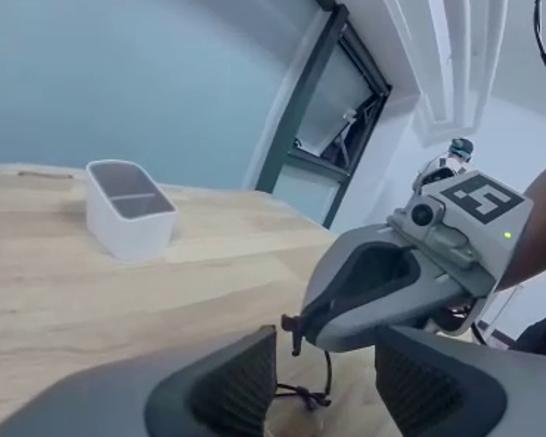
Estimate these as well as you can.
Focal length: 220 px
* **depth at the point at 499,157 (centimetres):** 162.8
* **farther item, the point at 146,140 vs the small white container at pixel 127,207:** point at 146,140
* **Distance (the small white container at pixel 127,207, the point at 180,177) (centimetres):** 79.1
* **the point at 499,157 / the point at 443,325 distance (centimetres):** 288.7
